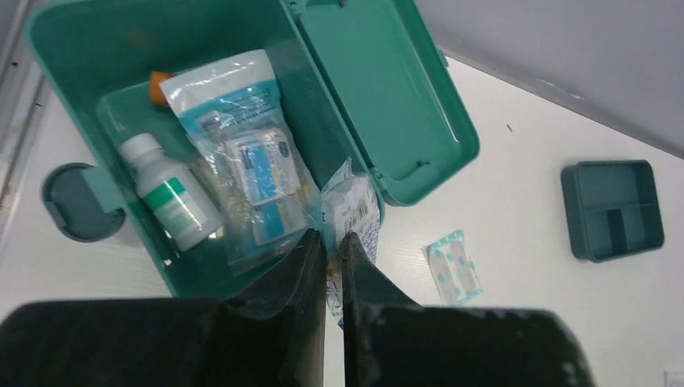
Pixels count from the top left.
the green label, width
About 0.032 metres.
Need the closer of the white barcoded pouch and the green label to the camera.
Going with the white barcoded pouch.
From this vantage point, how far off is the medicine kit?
About 0.233 metres.
